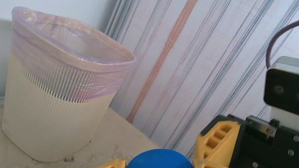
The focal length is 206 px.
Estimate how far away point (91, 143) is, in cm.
63.6
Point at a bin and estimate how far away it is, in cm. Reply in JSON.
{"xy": [54, 110], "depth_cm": 42.5}
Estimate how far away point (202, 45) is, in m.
0.738
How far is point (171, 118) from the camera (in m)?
0.832
